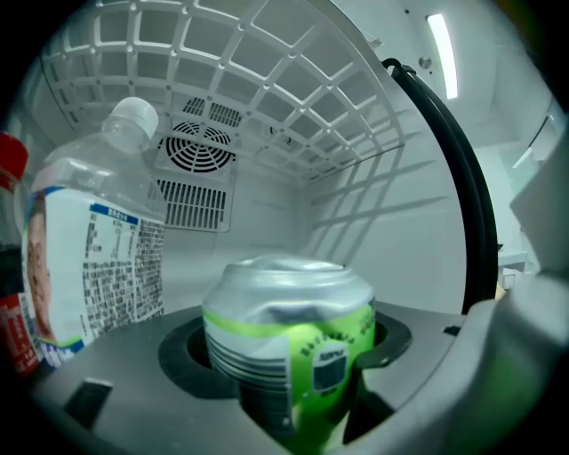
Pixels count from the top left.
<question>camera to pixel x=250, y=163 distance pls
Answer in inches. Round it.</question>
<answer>7</answer>
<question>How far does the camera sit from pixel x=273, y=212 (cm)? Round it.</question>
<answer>19</answer>
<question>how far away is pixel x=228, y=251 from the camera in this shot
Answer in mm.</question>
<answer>149</answer>
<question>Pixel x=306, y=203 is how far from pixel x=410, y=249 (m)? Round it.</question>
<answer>0.16</answer>
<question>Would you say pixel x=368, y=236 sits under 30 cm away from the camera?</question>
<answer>yep</answer>
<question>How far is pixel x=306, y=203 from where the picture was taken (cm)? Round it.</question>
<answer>22</answer>
